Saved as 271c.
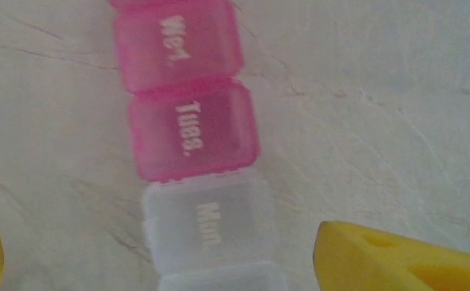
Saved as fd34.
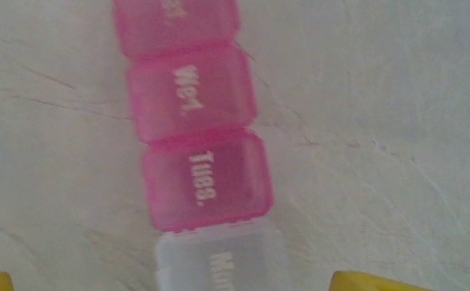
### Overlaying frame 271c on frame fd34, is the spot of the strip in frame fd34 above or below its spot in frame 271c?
Below

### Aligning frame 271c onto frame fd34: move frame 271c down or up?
Down

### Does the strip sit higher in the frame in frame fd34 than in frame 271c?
No

